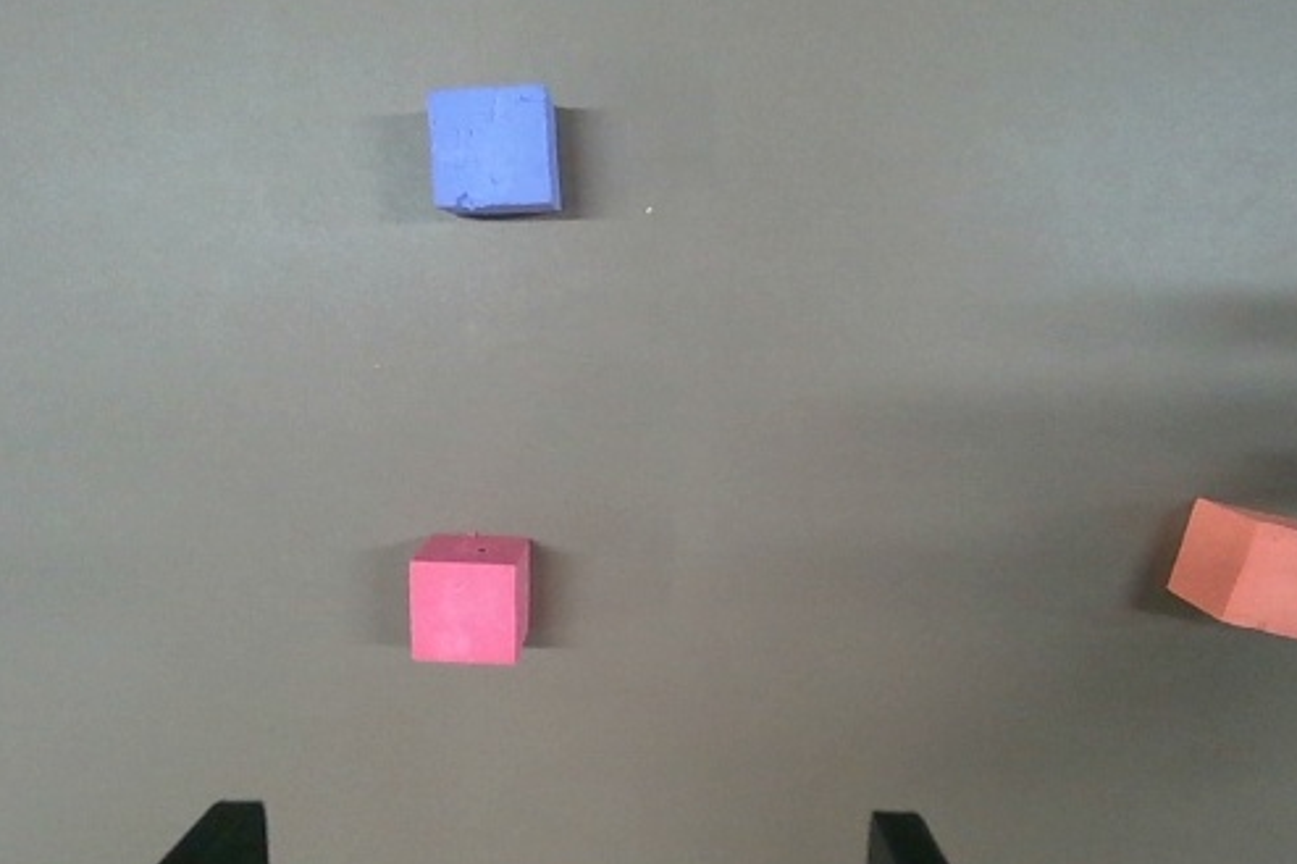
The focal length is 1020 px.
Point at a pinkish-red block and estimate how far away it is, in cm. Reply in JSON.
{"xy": [471, 600], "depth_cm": 56.6}
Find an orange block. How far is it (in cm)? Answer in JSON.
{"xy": [1264, 568], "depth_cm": 55.7}
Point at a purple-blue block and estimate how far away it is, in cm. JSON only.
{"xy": [494, 153], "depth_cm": 52.1}
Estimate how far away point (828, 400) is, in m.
0.60
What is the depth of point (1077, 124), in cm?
57.0
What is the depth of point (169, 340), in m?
0.60
